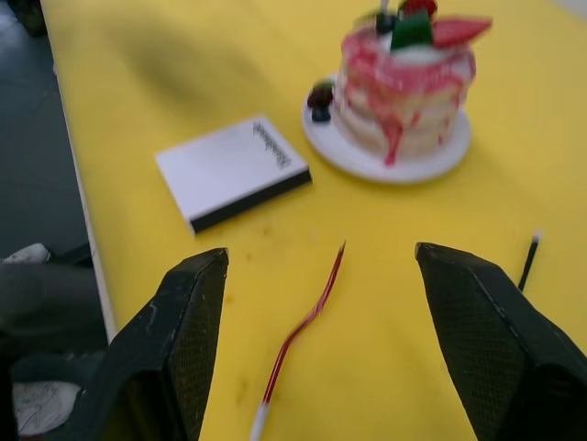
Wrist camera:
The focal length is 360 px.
How far is the surface at x=196, y=150 from where the picture was taken?
[A] 6 inches
[B] 10 inches
=> [B] 10 inches
How far is the surface at x=200, y=416 from where the picture was taken? A rough figure will do.
=> 3 inches
How far is the surface at x=397, y=132 from where the picture was taken?
[A] 1 inch
[B] 2 inches
[C] 4 inches
[D] 9 inches
=> [D] 9 inches
How far is the surface at x=476, y=145 from where the picture was taken?
[A] 15 inches
[B] 7 inches
[C] 11 inches
=> [C] 11 inches
How far is the surface at x=112, y=84 from where the picture was taken?
[A] 6 inches
[B] 25 inches
[C] 12 inches
=> [C] 12 inches
How far is the surface at x=101, y=137 from where the picture was taken?
[A] 11 inches
[B] 5 inches
=> [A] 11 inches
